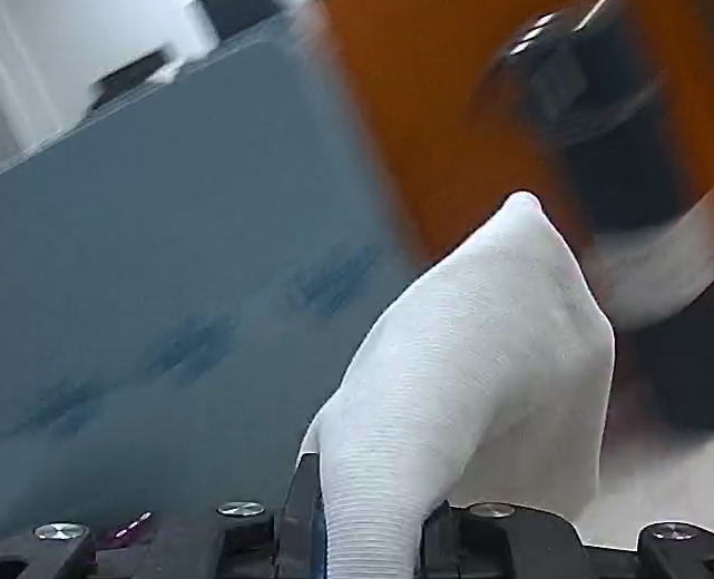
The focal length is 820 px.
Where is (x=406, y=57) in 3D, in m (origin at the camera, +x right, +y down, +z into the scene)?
(0.027, -0.129, 0.452)

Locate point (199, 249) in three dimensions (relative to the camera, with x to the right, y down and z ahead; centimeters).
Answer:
(-8.5, -2.1, 44.5)

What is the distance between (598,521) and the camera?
0.375m

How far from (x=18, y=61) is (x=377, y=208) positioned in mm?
4039

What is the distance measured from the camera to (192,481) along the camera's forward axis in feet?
1.565

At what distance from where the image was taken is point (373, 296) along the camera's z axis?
45.4 cm

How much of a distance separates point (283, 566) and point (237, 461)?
0.397 metres

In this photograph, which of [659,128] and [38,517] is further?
[38,517]

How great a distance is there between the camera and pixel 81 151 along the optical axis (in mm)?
430

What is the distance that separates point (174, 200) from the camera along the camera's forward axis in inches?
17.23

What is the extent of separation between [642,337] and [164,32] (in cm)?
372.3

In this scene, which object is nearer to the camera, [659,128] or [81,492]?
[659,128]

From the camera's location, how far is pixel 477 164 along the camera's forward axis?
46.1cm

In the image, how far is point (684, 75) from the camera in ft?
1.352

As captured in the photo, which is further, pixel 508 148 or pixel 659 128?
pixel 508 148

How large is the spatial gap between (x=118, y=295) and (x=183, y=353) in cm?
4.8

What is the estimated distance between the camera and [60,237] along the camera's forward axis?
0.441 meters

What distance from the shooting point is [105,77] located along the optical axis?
3.677 metres

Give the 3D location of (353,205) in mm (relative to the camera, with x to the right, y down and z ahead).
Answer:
(-2, -45, 443)

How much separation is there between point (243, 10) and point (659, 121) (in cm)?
324.6
